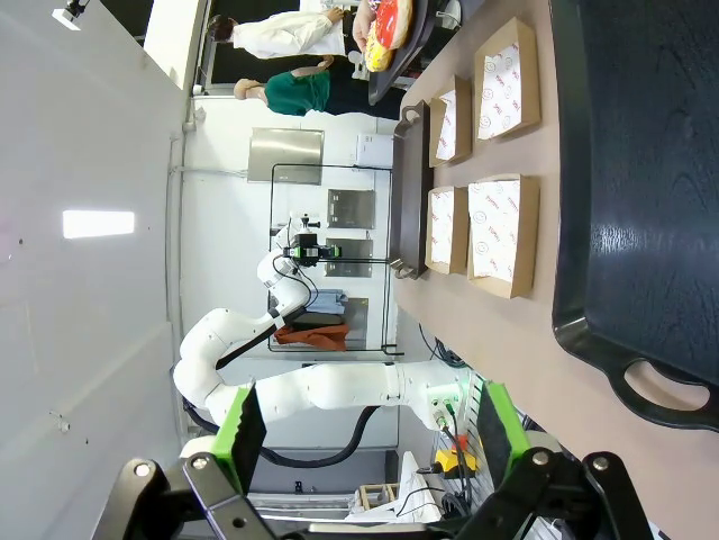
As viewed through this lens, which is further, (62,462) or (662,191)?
(62,462)

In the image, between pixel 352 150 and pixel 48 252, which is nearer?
pixel 48 252

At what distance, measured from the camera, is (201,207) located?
405.5 cm

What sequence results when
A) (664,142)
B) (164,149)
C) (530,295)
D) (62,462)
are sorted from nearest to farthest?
(664,142), (530,295), (62,462), (164,149)

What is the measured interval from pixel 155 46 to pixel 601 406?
4.53 m

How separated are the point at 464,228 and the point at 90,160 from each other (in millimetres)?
2667

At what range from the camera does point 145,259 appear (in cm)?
323.5

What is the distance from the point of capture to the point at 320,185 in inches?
164.81

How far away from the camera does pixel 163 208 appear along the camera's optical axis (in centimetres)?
355.7

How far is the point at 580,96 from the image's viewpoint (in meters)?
0.32

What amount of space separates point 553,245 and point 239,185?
4102mm

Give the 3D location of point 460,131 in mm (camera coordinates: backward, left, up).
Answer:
(-609, -151, 236)

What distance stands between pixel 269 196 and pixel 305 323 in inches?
54.13

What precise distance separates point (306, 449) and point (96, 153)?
12.164 ft

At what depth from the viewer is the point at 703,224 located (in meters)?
0.20

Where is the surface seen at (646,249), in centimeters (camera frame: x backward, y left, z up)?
(-26.2, -21.7, 2.3)

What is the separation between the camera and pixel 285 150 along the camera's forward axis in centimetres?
410.5

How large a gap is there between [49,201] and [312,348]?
9.272ft

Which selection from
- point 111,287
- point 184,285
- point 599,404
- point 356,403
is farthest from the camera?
point 184,285

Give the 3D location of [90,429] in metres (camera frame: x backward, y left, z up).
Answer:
(-2.225, 1.889, -1.028)

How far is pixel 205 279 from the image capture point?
4.13 m

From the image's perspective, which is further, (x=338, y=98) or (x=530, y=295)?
(x=338, y=98)

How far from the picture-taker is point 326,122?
161.63 inches
